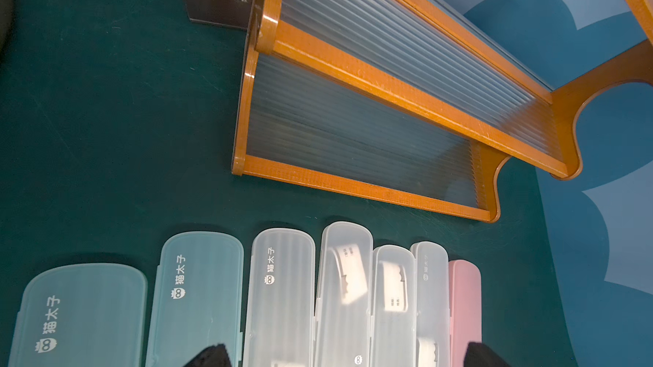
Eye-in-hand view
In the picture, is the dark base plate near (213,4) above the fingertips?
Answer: Yes.
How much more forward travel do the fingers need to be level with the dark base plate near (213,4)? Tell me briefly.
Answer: The dark base plate near (213,4) is 0.323 meters ahead.
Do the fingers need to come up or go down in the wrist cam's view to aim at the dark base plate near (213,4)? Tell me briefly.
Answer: Go up to aim at the dark base plate near (213,4).
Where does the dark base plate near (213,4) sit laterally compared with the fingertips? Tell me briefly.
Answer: About 0.171 meters left, I think.
